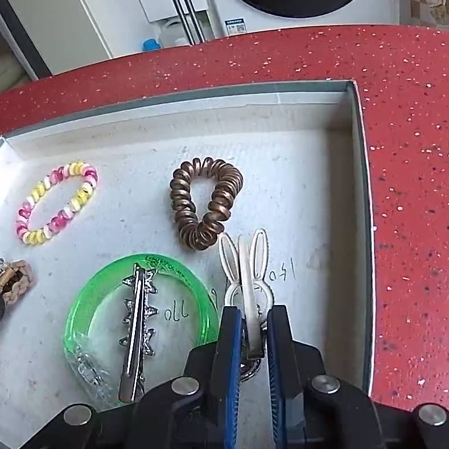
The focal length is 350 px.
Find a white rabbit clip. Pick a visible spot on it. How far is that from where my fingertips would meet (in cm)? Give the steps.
Where the fingertips would meet: pixel (253, 326), depth: about 12.9 cm
White rabbit clip: pixel (246, 263), depth: about 14.2 cm
Forward = object depth - fingertip depth = 14.2 - 12.9 = 1.3 cm
Right of the fingertips: about -0.3 cm
Down from the fingertips: about -2.3 cm
Straight-line distance = sqrt(forward^2 + right^2 + down^2) = sqrt(1.3^2 + (-0.3)^2 + (-2.3)^2) = 2.7 cm
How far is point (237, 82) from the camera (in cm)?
25.5
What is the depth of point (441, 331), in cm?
12.8
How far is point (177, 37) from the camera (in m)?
1.121
